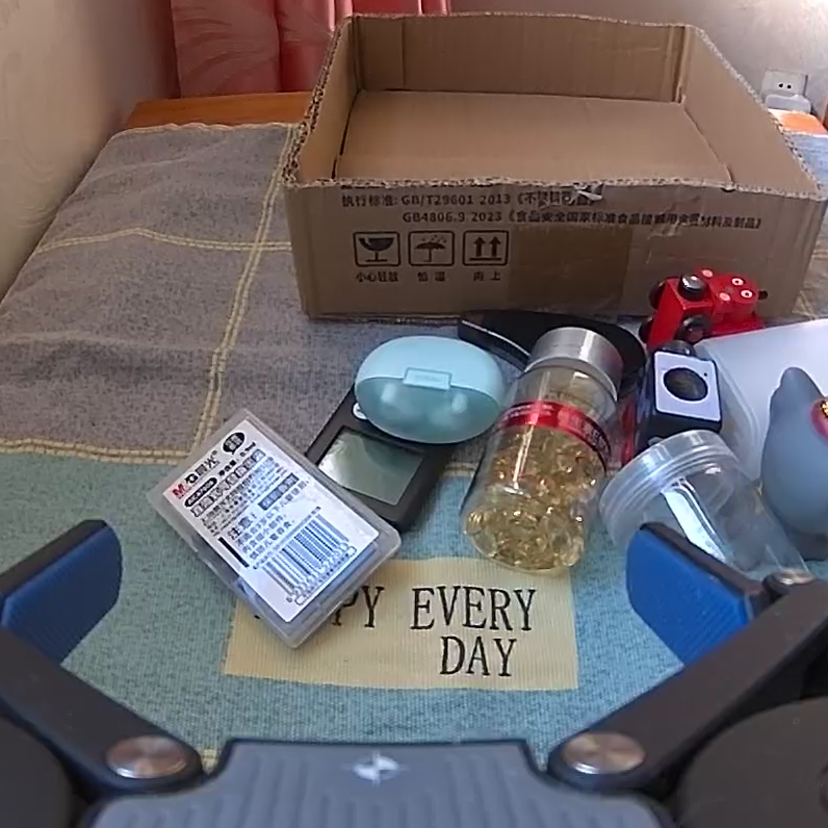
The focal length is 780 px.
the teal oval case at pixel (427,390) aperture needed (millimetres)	59
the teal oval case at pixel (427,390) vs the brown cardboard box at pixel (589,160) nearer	teal oval case
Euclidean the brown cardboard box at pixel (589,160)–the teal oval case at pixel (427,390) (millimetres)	238
